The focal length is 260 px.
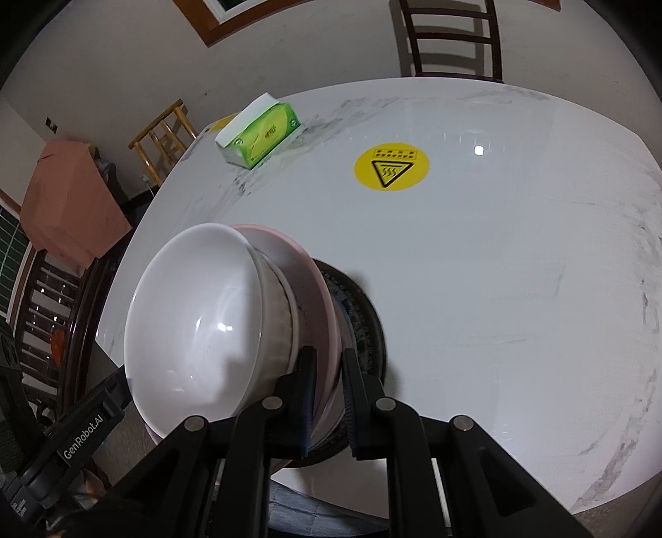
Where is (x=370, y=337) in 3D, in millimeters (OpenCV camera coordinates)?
(34, 39, 194)

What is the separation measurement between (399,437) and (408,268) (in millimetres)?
192

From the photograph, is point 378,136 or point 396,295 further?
point 378,136

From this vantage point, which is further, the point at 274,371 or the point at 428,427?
the point at 274,371

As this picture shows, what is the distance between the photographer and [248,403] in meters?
0.086

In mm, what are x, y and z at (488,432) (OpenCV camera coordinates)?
(133, 119, 152)

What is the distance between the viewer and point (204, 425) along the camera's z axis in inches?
2.56

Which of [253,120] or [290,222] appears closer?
[290,222]

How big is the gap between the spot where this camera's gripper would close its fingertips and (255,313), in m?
0.056

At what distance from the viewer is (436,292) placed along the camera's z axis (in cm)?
21.5

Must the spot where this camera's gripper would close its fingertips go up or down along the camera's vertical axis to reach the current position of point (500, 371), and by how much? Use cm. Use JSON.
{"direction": "down", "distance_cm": 3.4}

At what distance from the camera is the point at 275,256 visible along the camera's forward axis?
138 millimetres

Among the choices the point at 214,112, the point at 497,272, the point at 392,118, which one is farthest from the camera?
the point at 214,112

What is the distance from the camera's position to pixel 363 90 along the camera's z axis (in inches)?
16.22

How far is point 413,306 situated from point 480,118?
33.8cm

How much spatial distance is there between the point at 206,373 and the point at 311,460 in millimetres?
106

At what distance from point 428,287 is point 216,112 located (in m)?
1.454

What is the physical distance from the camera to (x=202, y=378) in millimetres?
147

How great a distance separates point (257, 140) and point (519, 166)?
0.397 meters

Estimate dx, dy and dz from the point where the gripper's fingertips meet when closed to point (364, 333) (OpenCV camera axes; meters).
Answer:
(0.028, 0.001, 0.068)

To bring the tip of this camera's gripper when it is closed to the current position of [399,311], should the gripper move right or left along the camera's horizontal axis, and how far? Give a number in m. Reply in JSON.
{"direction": "right", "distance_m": 0.064}

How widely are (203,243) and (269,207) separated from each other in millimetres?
217

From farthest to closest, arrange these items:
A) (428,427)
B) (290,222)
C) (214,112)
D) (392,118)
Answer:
(214,112), (392,118), (290,222), (428,427)

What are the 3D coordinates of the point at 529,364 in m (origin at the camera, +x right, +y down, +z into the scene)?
(0.174, 0.067, 0.159)

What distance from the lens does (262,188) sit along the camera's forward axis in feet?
1.178

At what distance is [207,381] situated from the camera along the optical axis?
146 mm

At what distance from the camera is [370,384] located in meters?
0.092
